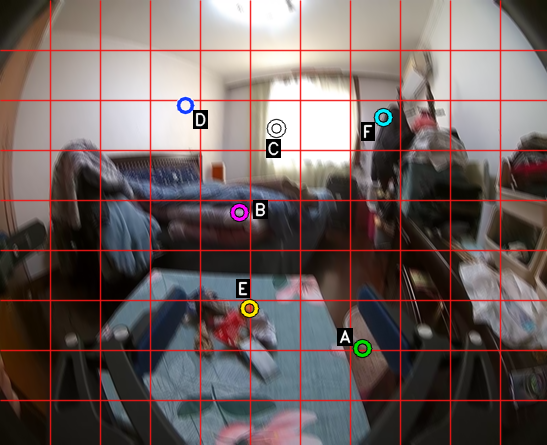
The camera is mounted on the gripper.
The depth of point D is 260 cm.
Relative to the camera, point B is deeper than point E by 40 cm.
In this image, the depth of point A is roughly 46 cm.
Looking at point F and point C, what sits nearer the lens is point F.
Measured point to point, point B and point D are 278 cm apart.
